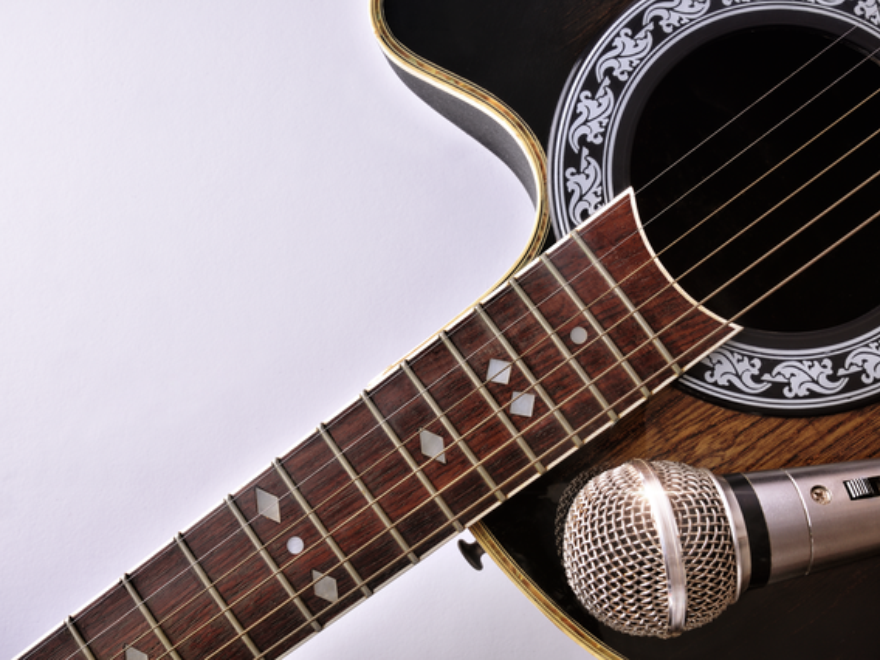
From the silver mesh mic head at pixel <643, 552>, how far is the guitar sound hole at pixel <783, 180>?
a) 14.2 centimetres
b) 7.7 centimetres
a) 14.2 centimetres
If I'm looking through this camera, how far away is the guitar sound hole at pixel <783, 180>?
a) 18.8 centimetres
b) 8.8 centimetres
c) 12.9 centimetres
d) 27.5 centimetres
d) 27.5 centimetres
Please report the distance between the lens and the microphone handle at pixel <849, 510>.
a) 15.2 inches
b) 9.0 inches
b) 9.0 inches
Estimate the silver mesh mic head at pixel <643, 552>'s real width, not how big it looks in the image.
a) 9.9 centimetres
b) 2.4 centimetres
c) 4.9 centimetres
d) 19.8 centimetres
c) 4.9 centimetres
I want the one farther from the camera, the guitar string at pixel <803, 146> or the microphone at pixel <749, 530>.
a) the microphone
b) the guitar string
b) the guitar string
